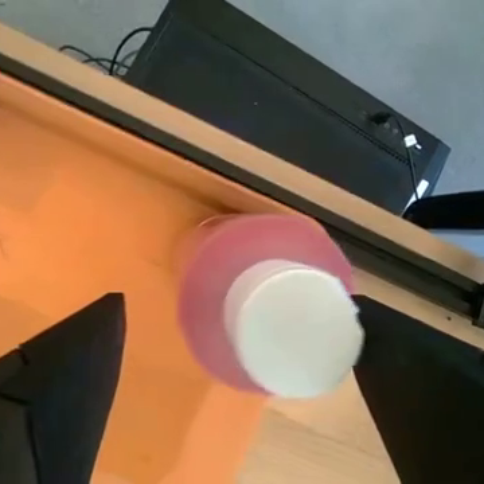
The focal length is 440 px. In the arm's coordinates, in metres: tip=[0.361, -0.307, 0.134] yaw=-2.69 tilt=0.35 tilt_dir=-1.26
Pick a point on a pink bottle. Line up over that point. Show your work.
Pink bottle: pixel (261, 316)
Going straight down, the gripper lands at: (240, 313)
Gap right in the image: about 0.002 m
Gap up in the image: about 0.002 m
Image right, in the arm's axes = (cos(yaw), sin(yaw)) = (cos(-2.69), sin(-2.69)) = (-0.900, -0.436)
Image up, in the arm's axes = (-sin(yaw), cos(yaw)) = (0.436, -0.900)
Move = gap right * image right + gap up * image up = 0.002 * (-0.900, -0.436) + 0.002 * (0.436, -0.900) = (-0.001, -0.003) m
New position = tip + move = (0.361, -0.307) + (-0.001, -0.003) = (0.360, -0.310) m
Length of the move = sqrt((-0.001)^2 + (-0.003)^2) = 0.003 m
Lined up before the move (within 0.02 m)? 0.003 < 0.02, so yes
